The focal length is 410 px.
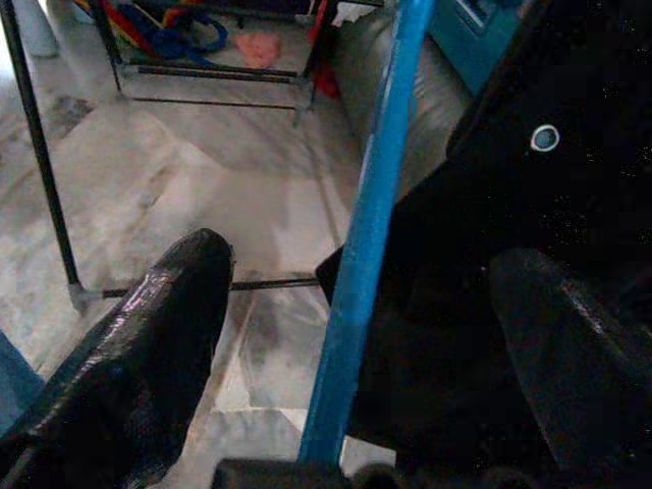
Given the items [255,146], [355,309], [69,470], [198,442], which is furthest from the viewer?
[255,146]

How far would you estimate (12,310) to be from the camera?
2.501 ft

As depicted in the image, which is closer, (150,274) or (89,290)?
(150,274)

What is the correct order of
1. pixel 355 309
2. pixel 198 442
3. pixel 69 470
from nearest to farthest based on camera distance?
pixel 69 470 < pixel 355 309 < pixel 198 442

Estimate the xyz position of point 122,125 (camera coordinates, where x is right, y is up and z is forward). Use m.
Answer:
(-0.543, 0.297, 1.093)

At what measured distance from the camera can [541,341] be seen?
80mm

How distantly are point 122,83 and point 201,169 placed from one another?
1.361ft

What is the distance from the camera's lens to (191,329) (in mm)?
74

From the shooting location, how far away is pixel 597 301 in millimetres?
74

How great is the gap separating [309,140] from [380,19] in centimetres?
39.6

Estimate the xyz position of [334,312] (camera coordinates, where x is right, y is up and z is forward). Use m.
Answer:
(0.002, -0.018, 0.098)

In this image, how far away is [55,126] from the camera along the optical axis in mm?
1049

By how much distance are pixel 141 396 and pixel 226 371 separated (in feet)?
2.515

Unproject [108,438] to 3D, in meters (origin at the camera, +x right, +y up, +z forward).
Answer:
(-0.031, -0.029, 0.059)

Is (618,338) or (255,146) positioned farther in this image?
(255,146)

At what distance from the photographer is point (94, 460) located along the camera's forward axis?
0.059 meters

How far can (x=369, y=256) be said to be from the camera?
101 mm

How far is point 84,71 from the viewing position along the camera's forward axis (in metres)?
1.200

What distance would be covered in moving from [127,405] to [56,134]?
1.204 m

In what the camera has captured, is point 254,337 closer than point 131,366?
No

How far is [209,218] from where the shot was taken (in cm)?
96.7

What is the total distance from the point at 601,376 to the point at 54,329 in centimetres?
89.1

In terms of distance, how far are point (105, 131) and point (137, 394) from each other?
118.4 centimetres
